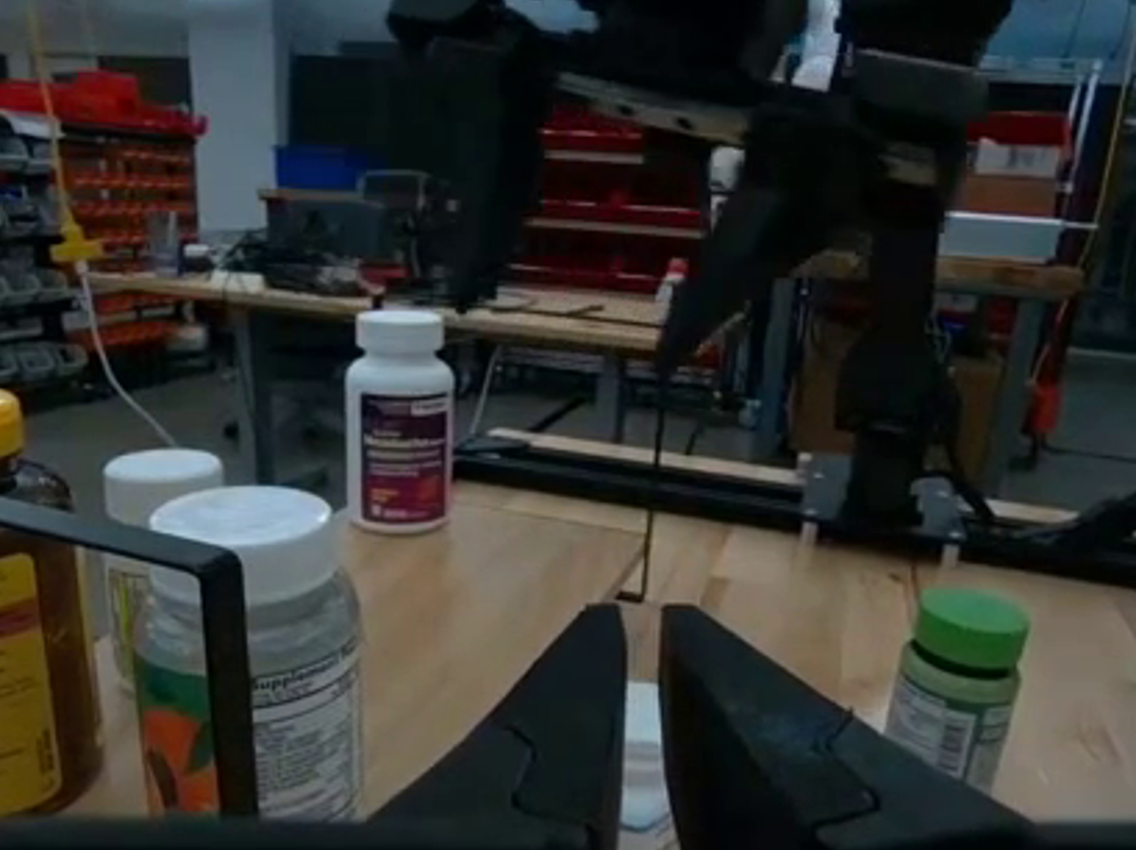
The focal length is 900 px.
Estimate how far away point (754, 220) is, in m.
0.243
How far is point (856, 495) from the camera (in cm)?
72.6
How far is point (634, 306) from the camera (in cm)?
265.9
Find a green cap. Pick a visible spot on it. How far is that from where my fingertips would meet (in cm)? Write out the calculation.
Where the fingertips would meet: at (655, 654), depth ≈ 11.0 cm
Green cap: at (970, 629), depth ≈ 36.4 cm
Ahead = object depth - fingertip depth = 36.4 - 11.0 = 25.4 cm
Right of the fingertips ≈ 15.2 cm
Down from the fingertips ≈ 3.5 cm
Distance = √(ahead² + right² + down²) = √(25.4² + 15.2² + 3.5²) = 29.8 cm
